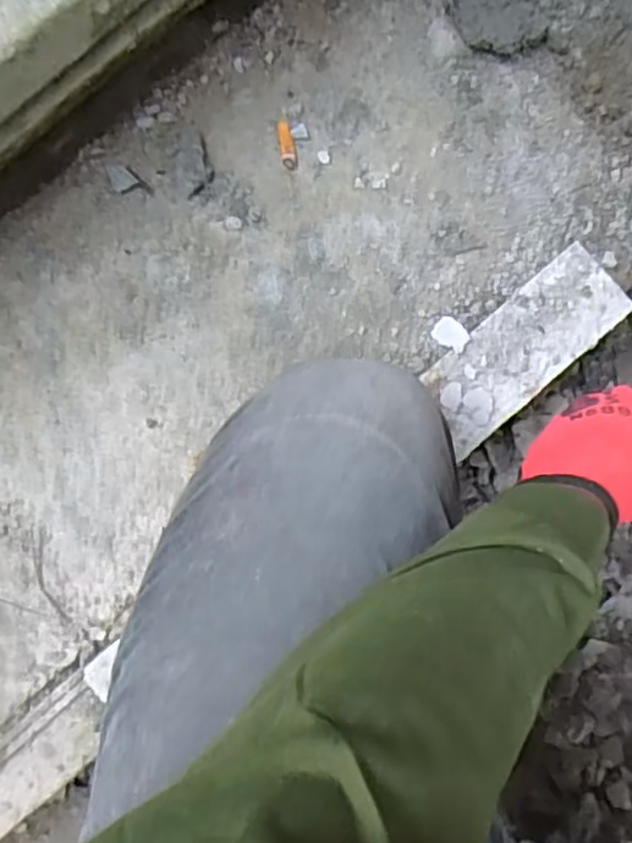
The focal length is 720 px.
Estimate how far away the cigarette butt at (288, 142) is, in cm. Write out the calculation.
Endpoints: (281, 119), (291, 170)
Actual span ≈ 3.7 cm
Span in the image = √((291 - 281)² + (170 - 119)²) = 52 px
Distance = focal length · actual span / span in the image = 720 · 3.7 / 52 = 51.2 cm
